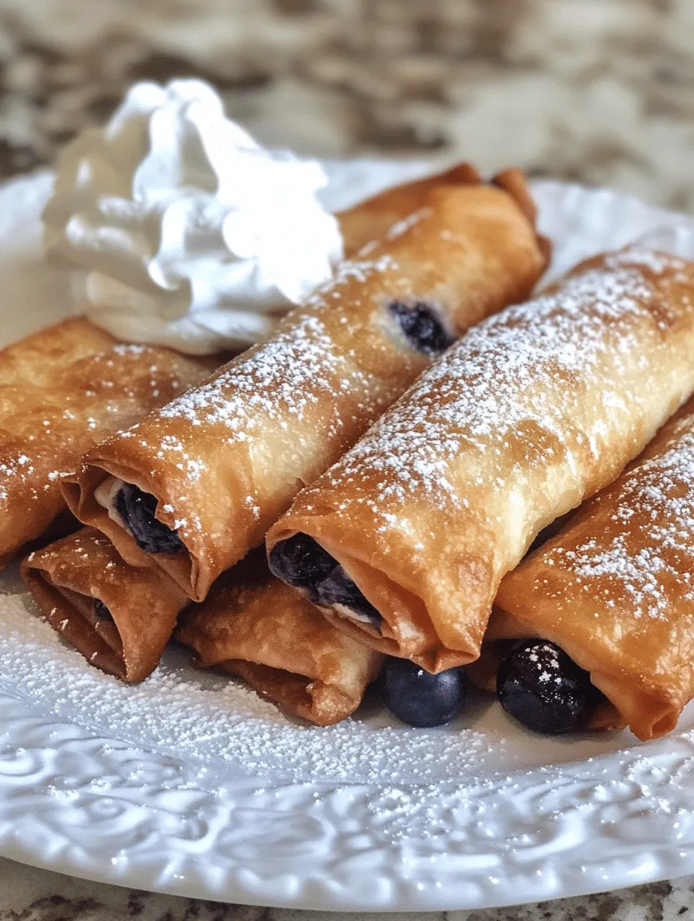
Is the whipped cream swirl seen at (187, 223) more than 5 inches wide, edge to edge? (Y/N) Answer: N.
